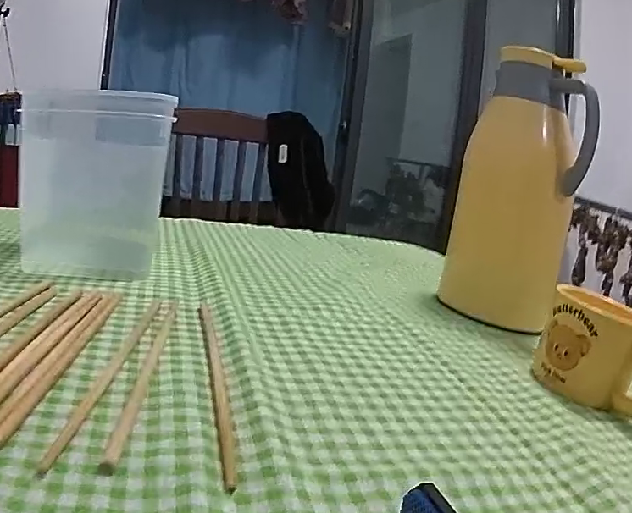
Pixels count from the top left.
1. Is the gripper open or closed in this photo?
It can't be determined, because too little of the gripper is in view.
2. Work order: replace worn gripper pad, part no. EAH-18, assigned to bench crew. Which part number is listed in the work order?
EAH-18
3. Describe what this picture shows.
A table with a checked cloth holds a clear plastic bucket, several wooden sticks, a tall jug and a mug with a bear on it, with a chair and a curtain behind.
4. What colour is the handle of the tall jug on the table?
The handle is grey.
5. What's the distance from my viewpoint to point column 29, row 152? Use inches. Leave out the unit.
16.6
6. Is it the case that the yellow thermos at pixel column 509, row 189 is closer to the camera than the container at pixel column 96, row 180?
no
7. Range to point column 323, row 123? Use inches. Leave out the unit.
136.3
